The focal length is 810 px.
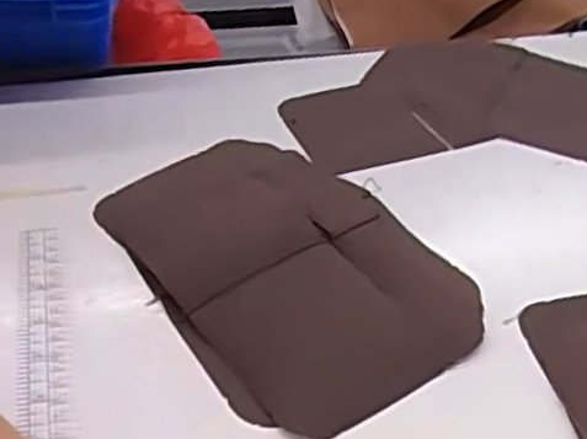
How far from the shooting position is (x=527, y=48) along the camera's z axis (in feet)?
2.24

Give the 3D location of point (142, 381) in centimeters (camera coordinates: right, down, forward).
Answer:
(-7.3, 7.9, 38.9)

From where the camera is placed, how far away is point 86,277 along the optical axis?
1.449 ft

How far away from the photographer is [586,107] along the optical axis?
2.031 ft

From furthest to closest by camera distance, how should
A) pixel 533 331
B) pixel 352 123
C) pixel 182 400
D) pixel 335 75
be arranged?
pixel 335 75 > pixel 352 123 > pixel 533 331 > pixel 182 400

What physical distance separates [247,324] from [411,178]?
0.588ft

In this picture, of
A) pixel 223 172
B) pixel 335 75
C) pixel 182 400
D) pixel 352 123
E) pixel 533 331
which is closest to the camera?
pixel 182 400

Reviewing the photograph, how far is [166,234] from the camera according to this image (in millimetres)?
465

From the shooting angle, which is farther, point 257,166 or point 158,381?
point 257,166

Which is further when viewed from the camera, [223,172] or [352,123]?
[352,123]

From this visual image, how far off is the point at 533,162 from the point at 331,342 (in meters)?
0.21

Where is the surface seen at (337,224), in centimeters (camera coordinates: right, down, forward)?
(2.5, 0.3, 46.5)

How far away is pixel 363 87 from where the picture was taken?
2.001ft

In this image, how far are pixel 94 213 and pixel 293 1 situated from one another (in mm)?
409

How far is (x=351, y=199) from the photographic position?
487mm

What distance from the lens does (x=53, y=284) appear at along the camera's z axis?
438 mm

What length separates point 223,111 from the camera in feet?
1.87

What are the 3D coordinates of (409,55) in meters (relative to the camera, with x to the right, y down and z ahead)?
(0.091, -0.130, 0.641)

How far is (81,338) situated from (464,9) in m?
0.64

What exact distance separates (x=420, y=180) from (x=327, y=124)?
0.08m

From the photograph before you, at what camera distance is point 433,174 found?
544 mm

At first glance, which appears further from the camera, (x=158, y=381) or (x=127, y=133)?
(x=127, y=133)

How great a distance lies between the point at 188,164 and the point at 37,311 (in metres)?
0.15
